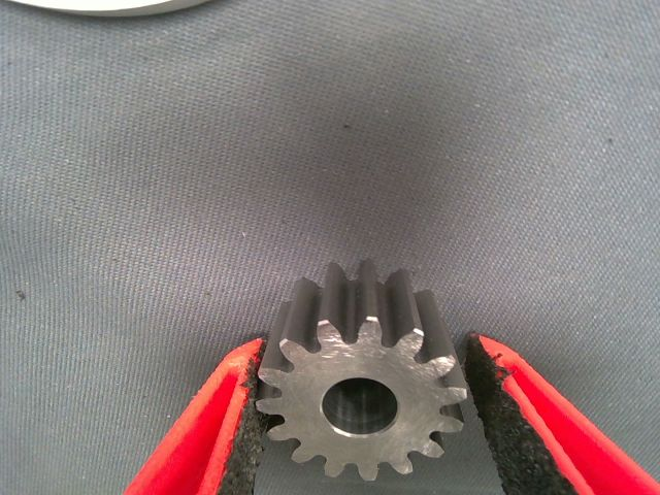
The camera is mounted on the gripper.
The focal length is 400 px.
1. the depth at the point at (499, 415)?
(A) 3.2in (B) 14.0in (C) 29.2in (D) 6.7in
A
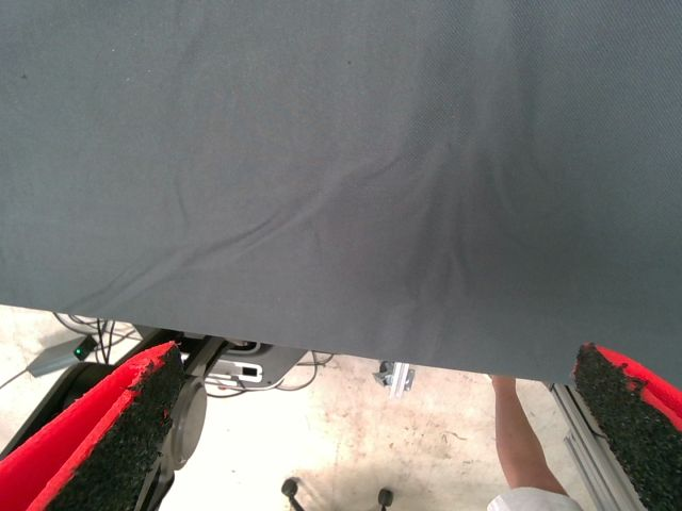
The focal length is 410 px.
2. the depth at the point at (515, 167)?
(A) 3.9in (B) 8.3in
B
